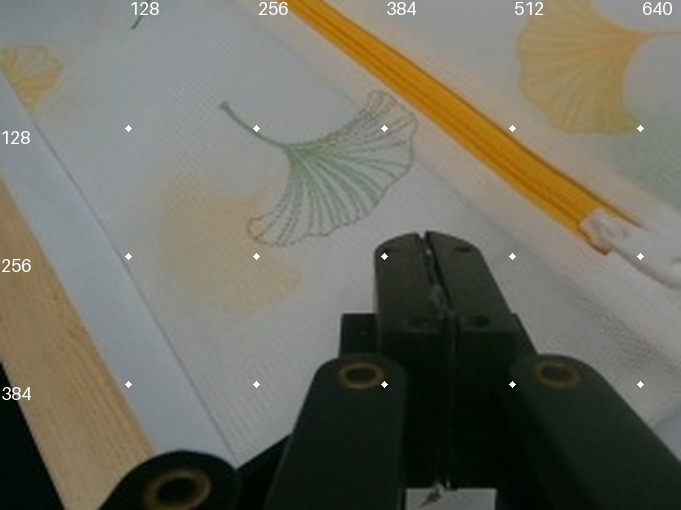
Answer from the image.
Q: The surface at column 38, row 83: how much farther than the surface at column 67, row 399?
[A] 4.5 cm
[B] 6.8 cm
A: [A]
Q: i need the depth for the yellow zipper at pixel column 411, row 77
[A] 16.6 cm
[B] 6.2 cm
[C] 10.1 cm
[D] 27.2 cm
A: [A]
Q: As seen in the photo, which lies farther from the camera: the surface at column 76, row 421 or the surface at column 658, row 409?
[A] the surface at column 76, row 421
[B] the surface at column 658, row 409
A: [A]
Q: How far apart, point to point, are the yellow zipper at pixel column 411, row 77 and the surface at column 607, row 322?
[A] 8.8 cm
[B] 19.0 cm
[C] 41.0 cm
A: [A]
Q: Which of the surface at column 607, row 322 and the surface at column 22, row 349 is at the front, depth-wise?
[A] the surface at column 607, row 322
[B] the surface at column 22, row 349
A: [A]
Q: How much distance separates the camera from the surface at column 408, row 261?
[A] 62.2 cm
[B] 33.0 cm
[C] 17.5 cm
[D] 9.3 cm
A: [D]
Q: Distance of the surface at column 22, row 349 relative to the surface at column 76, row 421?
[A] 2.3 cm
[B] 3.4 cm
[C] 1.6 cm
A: [B]
